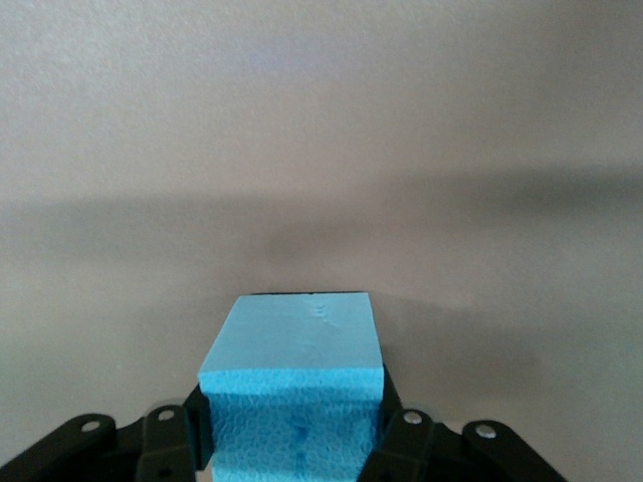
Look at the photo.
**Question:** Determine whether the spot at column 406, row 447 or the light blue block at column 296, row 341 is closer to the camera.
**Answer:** the spot at column 406, row 447

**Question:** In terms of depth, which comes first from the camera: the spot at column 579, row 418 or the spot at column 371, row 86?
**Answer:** the spot at column 371, row 86

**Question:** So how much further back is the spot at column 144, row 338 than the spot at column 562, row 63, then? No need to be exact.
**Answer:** 5 cm

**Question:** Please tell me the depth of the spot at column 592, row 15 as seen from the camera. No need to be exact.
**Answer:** 14 cm

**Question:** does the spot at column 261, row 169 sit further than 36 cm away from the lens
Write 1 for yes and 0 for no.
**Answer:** 0

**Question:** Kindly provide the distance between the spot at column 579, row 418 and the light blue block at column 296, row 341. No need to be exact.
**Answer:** 17 cm

